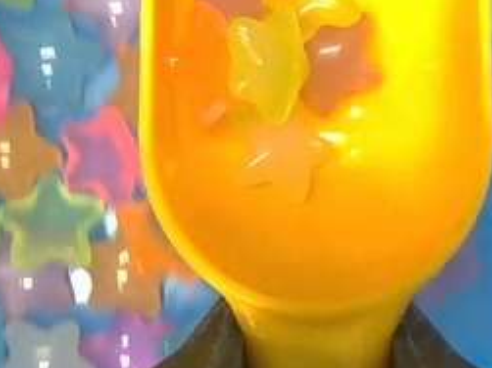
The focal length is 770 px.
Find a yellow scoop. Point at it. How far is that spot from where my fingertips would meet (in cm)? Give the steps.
Where the fingertips would meet: pixel (318, 308), depth ≈ 14.9 cm
Yellow scoop: pixel (316, 276), depth ≈ 10.8 cm
Ahead = object depth - fingertip depth = 10.8 - 14.9 = -4.1 cm
Right of the fingertips ≈ 0.0 cm
Down from the fingertips ≈ -1.0 cm
Distance = √(ahead² + right² + down²) = √((-4.1)² + 0.0² + (-1.0)²) = 4.2 cm
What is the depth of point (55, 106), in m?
0.156
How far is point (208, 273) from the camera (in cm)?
11.0
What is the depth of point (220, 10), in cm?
11.5
